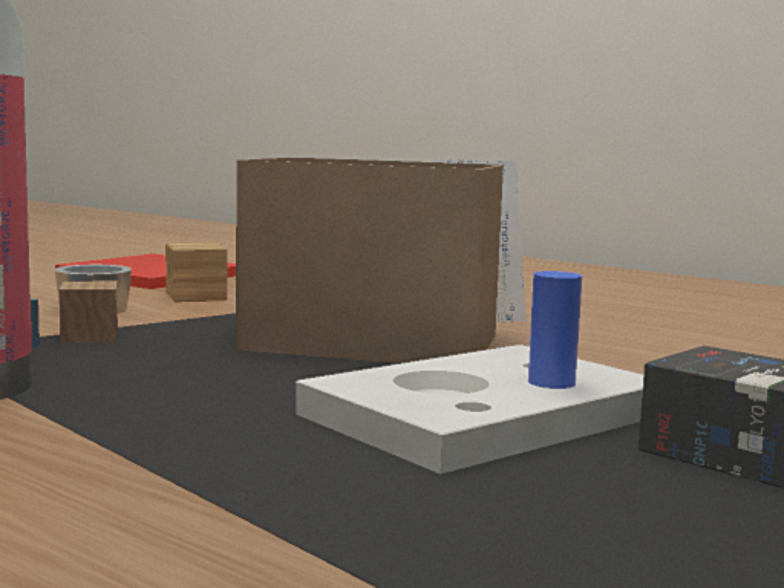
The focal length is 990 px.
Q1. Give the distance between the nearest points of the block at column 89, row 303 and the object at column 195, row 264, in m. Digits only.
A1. 0.10

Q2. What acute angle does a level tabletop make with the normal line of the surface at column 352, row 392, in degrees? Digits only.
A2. 88

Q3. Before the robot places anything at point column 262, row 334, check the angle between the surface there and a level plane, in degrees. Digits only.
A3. 90

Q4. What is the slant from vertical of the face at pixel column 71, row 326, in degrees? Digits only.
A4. 0

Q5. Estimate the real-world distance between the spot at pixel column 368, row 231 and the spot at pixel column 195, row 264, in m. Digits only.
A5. 0.20

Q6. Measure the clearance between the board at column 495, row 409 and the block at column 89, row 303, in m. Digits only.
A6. 0.16

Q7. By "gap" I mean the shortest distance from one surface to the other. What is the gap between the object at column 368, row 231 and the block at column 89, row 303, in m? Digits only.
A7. 0.06

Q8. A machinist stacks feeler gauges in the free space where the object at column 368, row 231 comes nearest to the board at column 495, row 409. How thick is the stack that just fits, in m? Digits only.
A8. 0.02

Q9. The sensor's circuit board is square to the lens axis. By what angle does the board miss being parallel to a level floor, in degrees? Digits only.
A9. 81

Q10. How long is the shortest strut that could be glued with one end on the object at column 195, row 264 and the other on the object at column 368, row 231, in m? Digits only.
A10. 0.08

